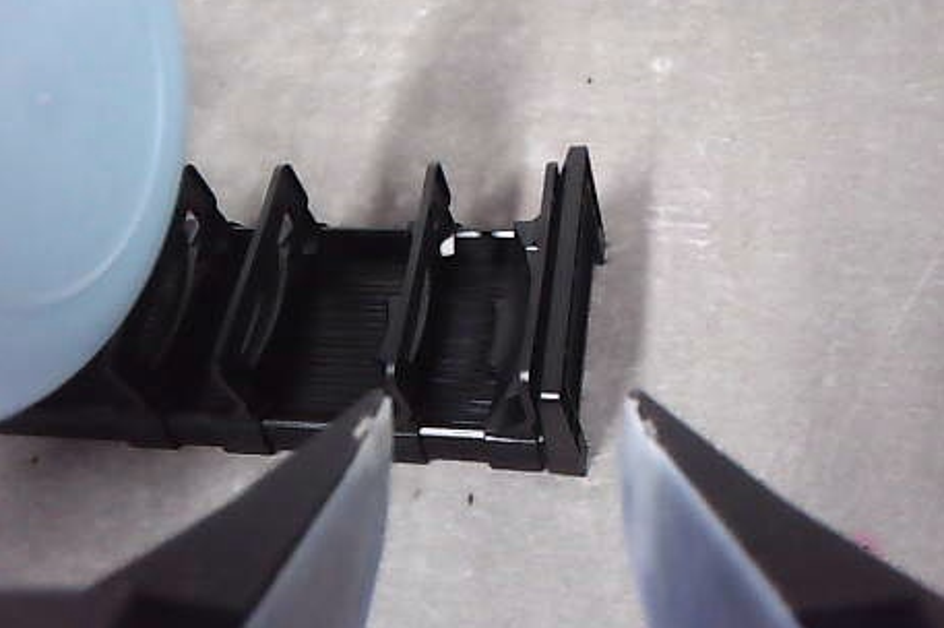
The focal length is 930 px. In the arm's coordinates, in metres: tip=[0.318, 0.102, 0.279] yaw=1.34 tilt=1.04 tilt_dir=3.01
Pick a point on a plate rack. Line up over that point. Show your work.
Plate rack: pixel (492, 321)
Spot straight below the gripper: below the image
Error right in the image ≈ -0.045 m
Error up in the image ≈ 0.172 m
Image right, in the arm's axes = (cos(yaw), sin(yaw)) = (cos(1.34), sin(1.34)) = (0.229, 0.973)
Image up, in the arm's axes = (-sin(yaw), cos(yaw)) = (-0.973, 0.229)
Move = error right × image right + error up × image up = -0.045 × (0.229, 0.973) + 0.172 × (-0.973, 0.229) = (-0.178, -0.004) m
New position = tip + move = (0.318, 0.102) + (-0.178, -0.004) = (0.140, 0.098) m
Length of the move = √((-0.178)² + (-0.004)²) = 0.178 m
Lined up already (within 0.02 m)? 0.178 ≥ 0.02, so no
